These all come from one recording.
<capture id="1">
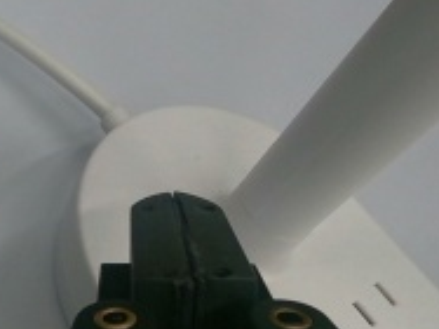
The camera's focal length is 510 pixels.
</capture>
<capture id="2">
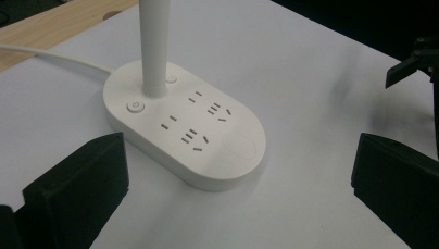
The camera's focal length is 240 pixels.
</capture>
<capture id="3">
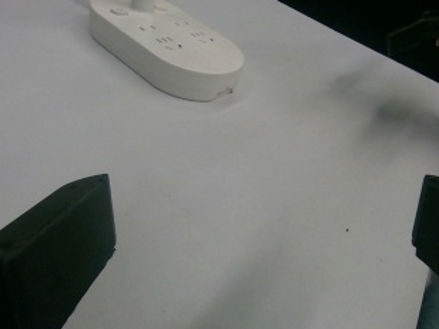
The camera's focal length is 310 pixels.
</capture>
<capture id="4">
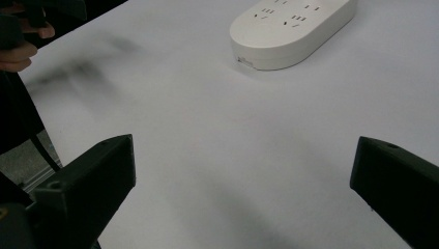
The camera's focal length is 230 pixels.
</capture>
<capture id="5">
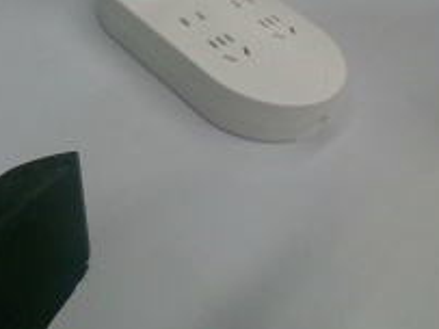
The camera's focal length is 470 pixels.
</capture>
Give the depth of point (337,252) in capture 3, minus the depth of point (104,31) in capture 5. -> -9.8 cm
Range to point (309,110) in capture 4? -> 20.4 cm
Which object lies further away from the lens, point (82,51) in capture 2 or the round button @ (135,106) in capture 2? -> point (82,51) in capture 2
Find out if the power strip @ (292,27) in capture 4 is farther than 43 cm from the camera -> no
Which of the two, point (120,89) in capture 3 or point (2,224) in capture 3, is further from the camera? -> point (120,89) in capture 3
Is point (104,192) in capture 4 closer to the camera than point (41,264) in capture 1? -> yes
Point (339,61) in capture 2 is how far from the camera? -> 40.7 cm
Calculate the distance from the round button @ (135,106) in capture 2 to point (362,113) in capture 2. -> 31.0 cm
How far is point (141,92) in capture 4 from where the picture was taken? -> 28.6 cm
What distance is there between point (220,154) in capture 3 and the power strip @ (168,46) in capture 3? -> 11.7 cm
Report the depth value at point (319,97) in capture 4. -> 20.9 cm
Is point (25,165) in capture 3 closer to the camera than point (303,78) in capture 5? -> yes
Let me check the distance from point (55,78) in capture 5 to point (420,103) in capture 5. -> 24.0 cm
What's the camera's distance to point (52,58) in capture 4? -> 43.0 cm
